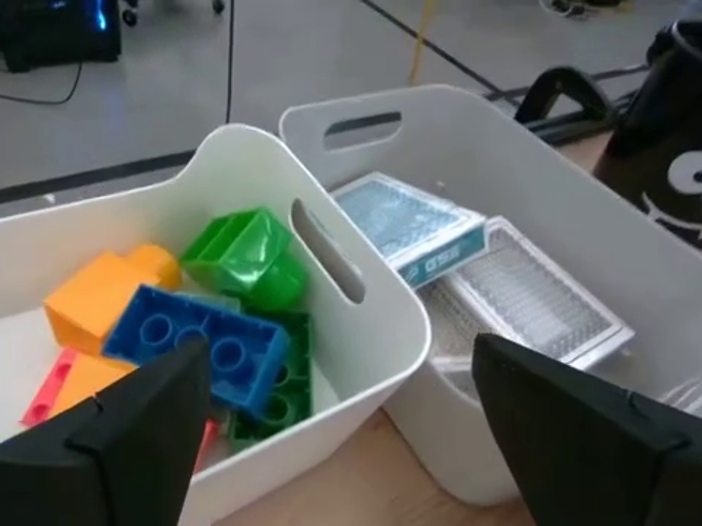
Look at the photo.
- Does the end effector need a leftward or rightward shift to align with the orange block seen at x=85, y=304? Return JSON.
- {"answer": "left"}
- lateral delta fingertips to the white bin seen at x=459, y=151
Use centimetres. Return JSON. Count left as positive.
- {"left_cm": -9.0}
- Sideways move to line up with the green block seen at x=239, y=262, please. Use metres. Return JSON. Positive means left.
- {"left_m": 0.033}
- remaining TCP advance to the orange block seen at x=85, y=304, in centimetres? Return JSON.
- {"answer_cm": 8.1}
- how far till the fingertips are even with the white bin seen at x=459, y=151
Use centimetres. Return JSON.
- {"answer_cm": 20.3}
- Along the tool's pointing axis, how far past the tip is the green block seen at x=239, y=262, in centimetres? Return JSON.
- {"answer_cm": 8.0}
